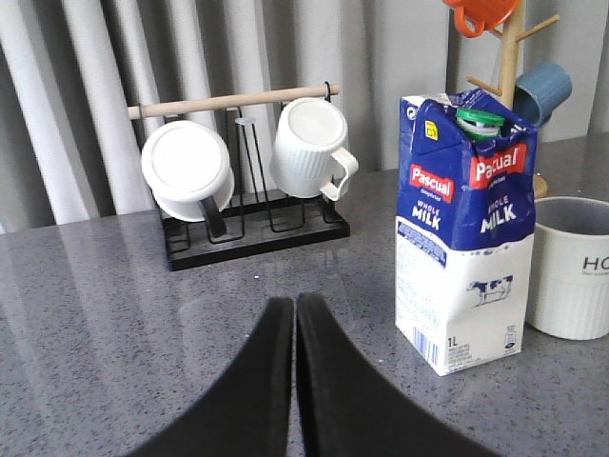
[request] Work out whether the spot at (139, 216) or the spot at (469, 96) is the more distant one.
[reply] the spot at (139, 216)
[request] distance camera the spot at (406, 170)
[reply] 35.1 cm
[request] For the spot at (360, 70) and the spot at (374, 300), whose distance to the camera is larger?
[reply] the spot at (360, 70)
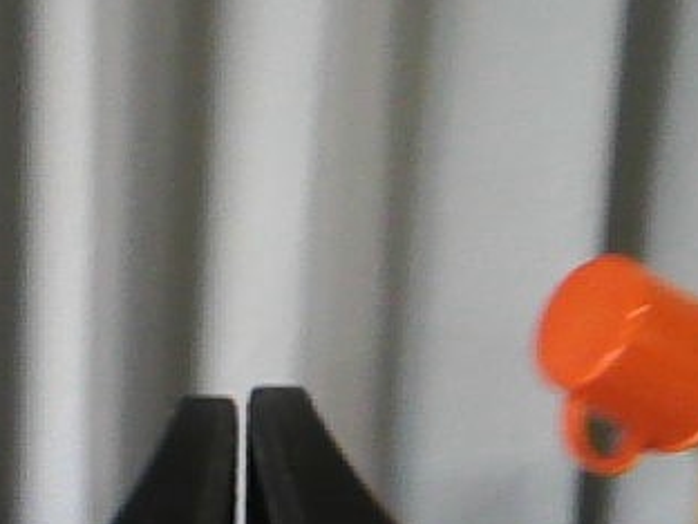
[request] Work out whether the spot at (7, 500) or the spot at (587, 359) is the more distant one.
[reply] the spot at (7, 500)
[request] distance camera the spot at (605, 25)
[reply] 61.9 cm
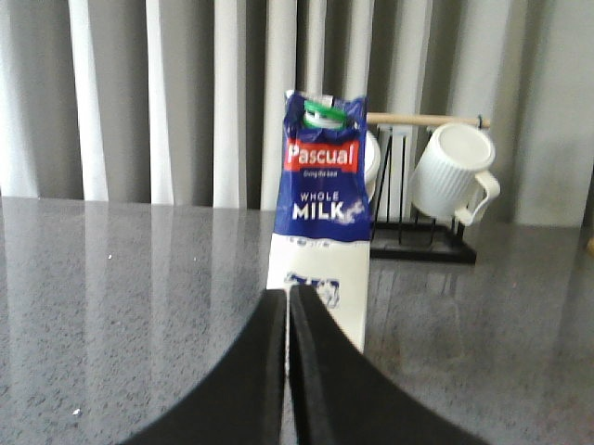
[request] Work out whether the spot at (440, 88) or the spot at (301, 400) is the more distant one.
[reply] the spot at (440, 88)
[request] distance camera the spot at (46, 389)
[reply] 30.8 cm
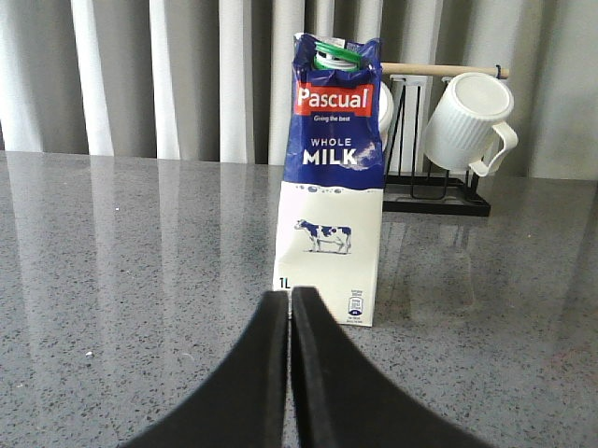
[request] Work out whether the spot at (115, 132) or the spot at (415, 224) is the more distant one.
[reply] the spot at (115, 132)
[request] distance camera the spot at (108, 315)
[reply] 33.6 cm
